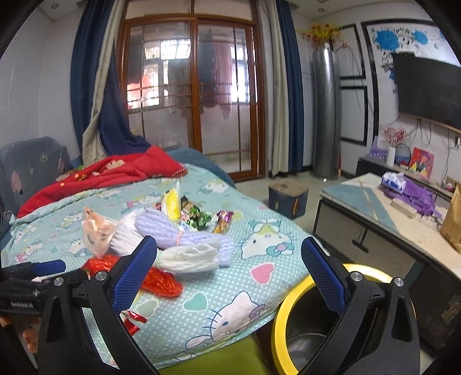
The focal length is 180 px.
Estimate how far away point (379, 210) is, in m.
0.583
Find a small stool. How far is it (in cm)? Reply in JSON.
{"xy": [288, 199], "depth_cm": 126.0}
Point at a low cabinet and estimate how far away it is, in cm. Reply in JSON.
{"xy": [374, 219], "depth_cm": 52.7}
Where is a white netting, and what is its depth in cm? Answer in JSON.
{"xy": [190, 257], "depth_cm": 17.2}
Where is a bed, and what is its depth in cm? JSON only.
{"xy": [259, 251], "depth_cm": 26.3}
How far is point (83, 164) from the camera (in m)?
1.022
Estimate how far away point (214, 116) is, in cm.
193.5
